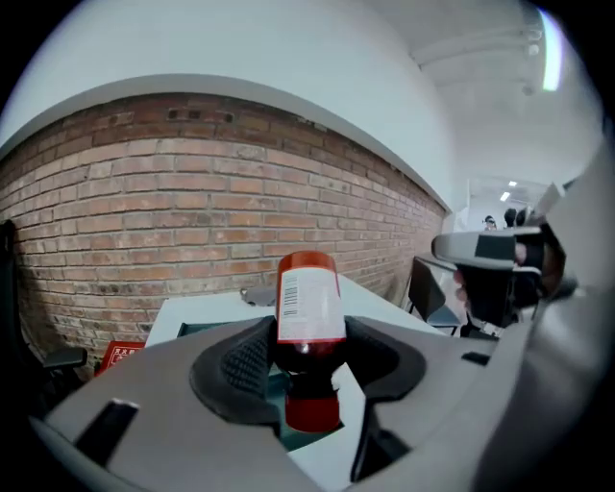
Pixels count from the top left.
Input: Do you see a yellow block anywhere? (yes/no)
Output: No
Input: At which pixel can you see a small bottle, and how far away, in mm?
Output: (309, 308), 93 millimeters
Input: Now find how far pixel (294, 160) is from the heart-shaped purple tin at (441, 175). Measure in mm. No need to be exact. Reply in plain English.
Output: There isn't a heart-shaped purple tin in this view.
